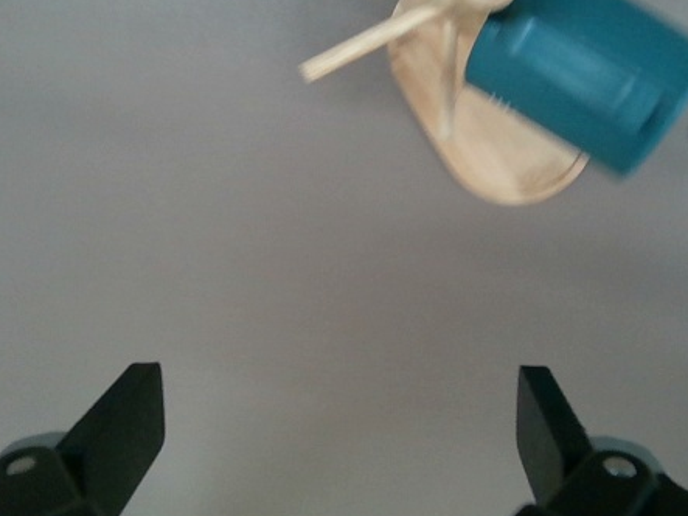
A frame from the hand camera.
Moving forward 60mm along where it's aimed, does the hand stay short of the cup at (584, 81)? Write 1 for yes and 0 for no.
1
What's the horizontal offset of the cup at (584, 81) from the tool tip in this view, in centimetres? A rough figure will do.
10cm to the right
